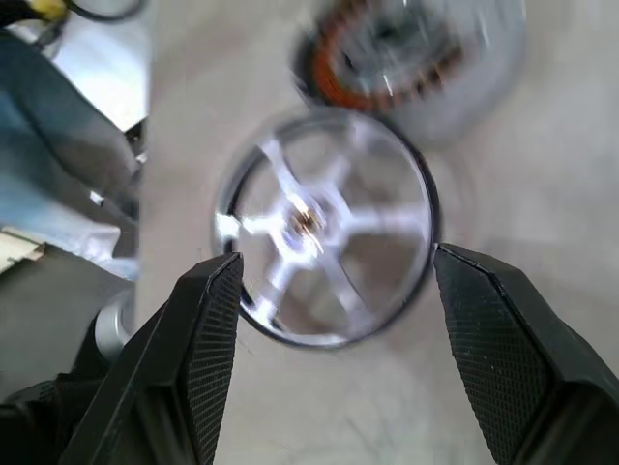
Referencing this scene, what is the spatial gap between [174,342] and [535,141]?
0.13 m

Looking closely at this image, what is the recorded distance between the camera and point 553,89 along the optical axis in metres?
0.14

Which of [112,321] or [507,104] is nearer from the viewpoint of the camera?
[507,104]

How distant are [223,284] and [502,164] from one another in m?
0.11

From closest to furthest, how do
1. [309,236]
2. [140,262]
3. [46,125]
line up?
[309,236], [140,262], [46,125]

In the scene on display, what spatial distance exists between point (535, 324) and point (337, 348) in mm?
83

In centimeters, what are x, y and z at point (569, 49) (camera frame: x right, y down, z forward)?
(9.6, -6.6, 14.1)

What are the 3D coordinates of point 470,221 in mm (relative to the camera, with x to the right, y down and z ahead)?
(56, -3, 132)

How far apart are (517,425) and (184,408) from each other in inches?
2.18

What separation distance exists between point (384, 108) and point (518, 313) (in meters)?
0.10

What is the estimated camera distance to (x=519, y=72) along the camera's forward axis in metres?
0.14

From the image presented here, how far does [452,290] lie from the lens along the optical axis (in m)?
0.09

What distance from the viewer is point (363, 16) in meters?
0.17

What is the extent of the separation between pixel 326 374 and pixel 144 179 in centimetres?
20.0

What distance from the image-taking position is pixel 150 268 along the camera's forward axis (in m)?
0.22

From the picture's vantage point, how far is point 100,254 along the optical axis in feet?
3.02

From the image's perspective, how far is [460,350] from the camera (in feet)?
0.28

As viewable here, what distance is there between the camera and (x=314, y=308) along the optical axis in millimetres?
144

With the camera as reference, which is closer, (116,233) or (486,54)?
(486,54)

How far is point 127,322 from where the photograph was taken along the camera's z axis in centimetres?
36.3

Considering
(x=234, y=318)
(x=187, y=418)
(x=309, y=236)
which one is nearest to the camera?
(x=187, y=418)

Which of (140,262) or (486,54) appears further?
(140,262)

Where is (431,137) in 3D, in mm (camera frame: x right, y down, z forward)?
(48, -35, 148)
